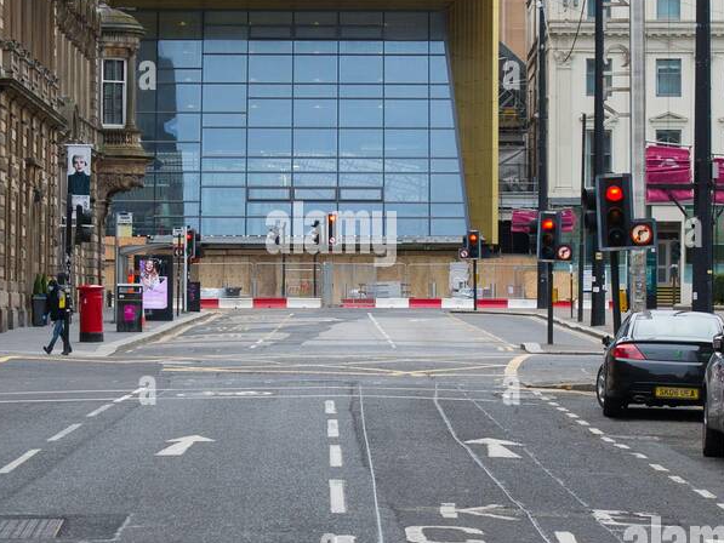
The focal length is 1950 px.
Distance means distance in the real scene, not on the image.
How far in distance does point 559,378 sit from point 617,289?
31.8 feet

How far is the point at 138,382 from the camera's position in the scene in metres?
33.3

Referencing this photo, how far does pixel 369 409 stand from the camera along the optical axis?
2663 centimetres

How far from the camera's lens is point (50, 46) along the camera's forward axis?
71.7m

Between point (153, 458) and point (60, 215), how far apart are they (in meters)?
55.1

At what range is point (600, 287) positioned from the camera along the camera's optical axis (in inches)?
2286

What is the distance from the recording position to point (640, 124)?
1892 inches

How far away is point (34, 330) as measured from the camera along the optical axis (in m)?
60.9

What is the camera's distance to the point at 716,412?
20.6m

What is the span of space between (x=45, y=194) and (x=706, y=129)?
4013 cm

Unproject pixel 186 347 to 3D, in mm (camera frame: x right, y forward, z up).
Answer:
(-4469, 49387, -1927)

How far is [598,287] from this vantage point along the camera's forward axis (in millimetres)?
58117

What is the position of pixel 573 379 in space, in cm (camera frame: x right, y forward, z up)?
(382, 3533, -197)

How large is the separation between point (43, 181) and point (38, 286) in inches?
218

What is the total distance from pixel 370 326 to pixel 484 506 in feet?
168

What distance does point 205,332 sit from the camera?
6060 centimetres

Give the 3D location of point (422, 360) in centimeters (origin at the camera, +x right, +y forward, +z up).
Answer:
(130, 4185, -192)
